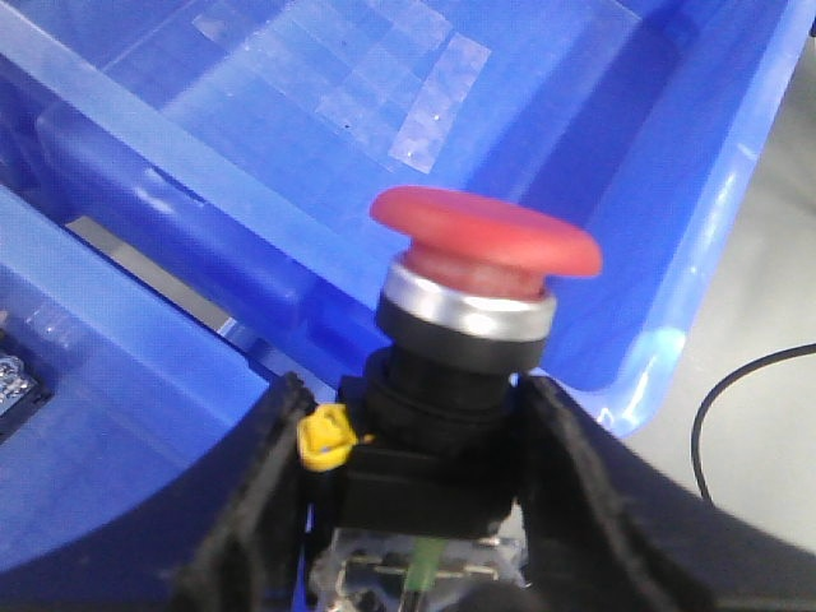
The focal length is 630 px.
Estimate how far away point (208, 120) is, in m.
0.395
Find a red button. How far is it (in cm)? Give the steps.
Pixel: (477, 245)
Endpoints: (376, 219), (594, 274)
Span in pixels = sqrt((594 - 376)^2 + (274 - 219)^2) = 225 px
Actual span: about 3.9 cm
Distance = focal length * actual span / span in pixels = 630 * 3.9 / 225 = 10.9 cm
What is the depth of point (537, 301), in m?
0.105
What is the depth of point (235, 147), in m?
0.392
